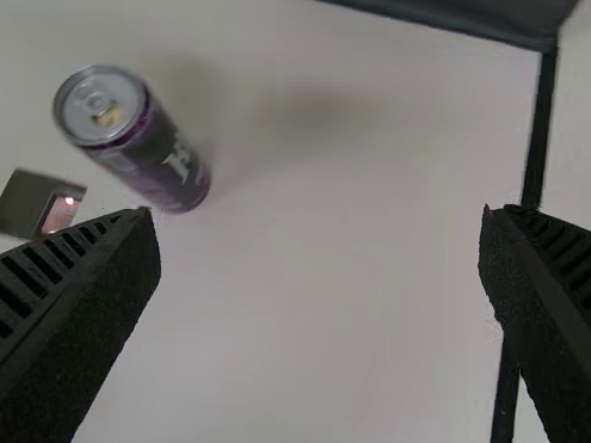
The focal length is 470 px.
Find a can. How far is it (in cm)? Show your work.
Position in the image: (137, 142)
Edges: (110, 171), (161, 105)
Size in pixels = √((161 - 110)² + (171 - 105)²) = 83 px
Actual size ≈ 5.5 cm
Distance from the camera = focal length · actual size / size in pixels = 470 · 5.5 / 83 = 31.1 cm
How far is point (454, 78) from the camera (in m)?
0.47
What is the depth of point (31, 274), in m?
0.09
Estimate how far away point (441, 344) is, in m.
0.39
